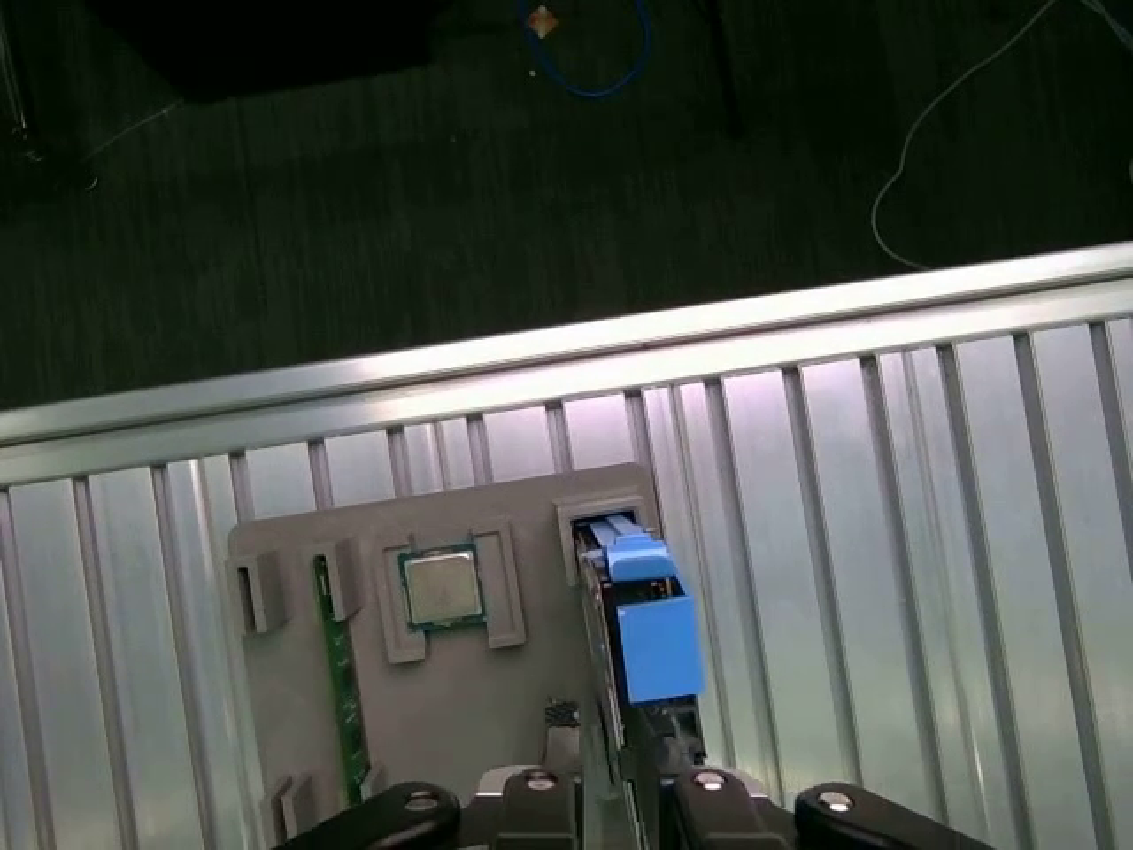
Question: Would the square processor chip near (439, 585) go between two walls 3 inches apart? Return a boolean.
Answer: True

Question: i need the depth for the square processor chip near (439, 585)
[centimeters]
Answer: Approx. 32.2 centimeters

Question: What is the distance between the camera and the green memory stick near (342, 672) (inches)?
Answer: Approx. 12.4 inches

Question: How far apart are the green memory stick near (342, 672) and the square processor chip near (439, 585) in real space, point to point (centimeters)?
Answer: Approx. 5.8 centimeters

